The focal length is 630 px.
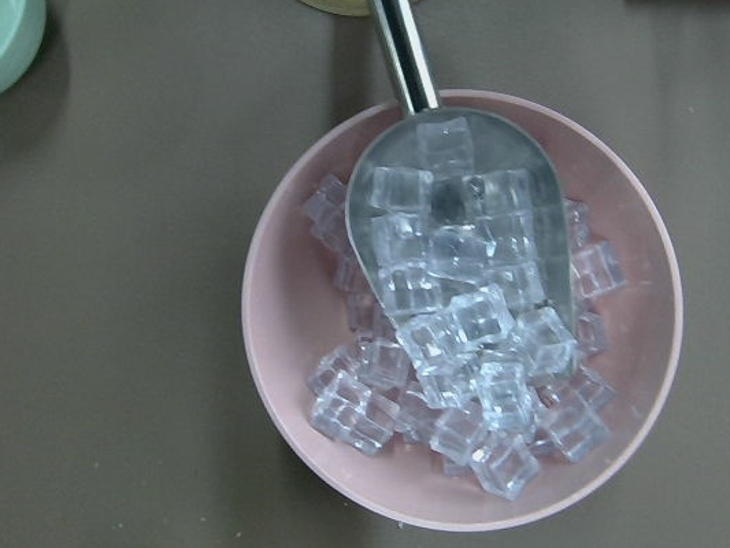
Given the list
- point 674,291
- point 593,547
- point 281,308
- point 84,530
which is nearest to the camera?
point 674,291

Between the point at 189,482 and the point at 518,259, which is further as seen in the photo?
the point at 189,482

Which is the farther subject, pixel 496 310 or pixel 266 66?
pixel 266 66

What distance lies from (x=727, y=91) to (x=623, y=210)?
14.5cm

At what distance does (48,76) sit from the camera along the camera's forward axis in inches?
16.15

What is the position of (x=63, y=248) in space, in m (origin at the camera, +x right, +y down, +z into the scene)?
(-0.189, -0.016, 0.404)

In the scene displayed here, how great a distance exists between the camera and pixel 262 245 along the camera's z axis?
29.8 cm

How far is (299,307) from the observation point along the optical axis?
0.342 m

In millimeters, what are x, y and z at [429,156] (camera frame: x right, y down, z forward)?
(30, -55, 297)

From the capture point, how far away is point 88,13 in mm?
410

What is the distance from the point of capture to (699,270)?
14.65 inches

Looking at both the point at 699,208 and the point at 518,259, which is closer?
the point at 518,259

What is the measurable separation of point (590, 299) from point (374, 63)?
0.194 meters

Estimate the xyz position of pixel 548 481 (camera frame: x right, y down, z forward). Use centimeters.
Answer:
(8.8, 9.9, 29.9)

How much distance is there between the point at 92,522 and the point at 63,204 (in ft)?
0.650

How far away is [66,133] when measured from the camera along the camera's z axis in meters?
0.407

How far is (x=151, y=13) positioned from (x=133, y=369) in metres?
0.225

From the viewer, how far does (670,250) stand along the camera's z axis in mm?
280

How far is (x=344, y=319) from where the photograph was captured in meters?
0.373

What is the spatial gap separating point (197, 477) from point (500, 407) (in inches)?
7.93

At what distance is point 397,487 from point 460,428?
44 millimetres

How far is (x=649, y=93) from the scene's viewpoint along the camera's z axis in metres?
0.379

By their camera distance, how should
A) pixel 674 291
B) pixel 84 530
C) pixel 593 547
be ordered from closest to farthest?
pixel 674 291 < pixel 593 547 < pixel 84 530
